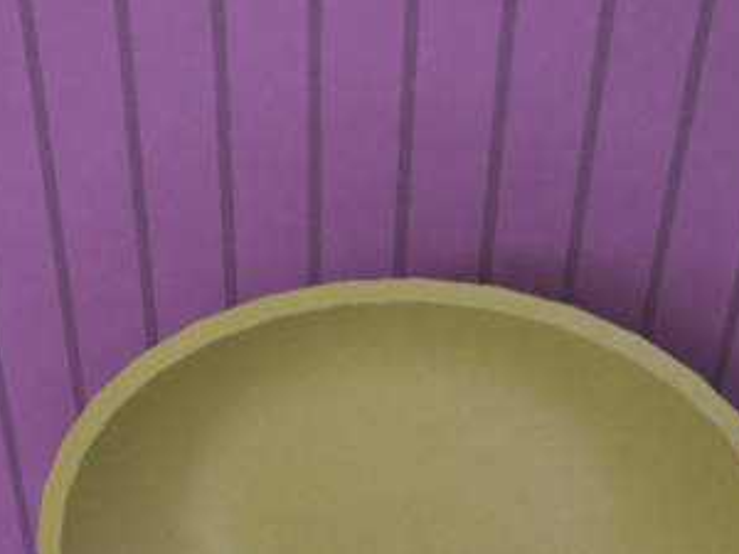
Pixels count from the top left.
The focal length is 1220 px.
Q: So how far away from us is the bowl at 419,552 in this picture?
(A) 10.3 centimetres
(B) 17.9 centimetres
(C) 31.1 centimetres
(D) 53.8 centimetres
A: (B) 17.9 centimetres
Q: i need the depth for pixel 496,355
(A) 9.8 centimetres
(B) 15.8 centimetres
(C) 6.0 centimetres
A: (B) 15.8 centimetres
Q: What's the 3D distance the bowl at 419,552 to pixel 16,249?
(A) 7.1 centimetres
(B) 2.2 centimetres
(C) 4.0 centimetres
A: (A) 7.1 centimetres
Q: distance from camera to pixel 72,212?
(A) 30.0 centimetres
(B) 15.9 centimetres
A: (B) 15.9 centimetres
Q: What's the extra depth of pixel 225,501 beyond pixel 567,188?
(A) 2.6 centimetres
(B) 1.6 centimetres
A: (A) 2.6 centimetres
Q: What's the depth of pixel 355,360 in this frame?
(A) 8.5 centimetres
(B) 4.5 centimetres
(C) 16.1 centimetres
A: (C) 16.1 centimetres
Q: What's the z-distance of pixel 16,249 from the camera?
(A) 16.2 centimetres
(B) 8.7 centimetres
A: (A) 16.2 centimetres
